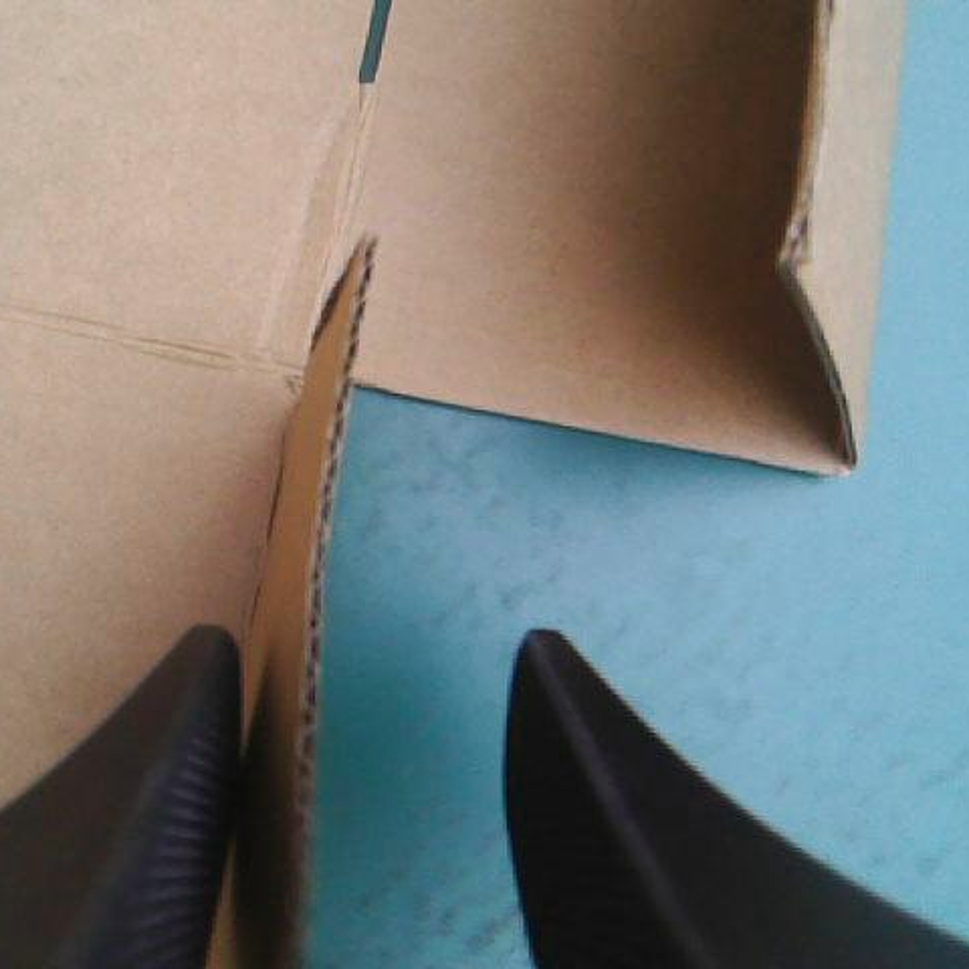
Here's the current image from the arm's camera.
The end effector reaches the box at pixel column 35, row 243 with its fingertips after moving 6.5 cm to the left, 4.0 cm up and 9.0 cm forward.
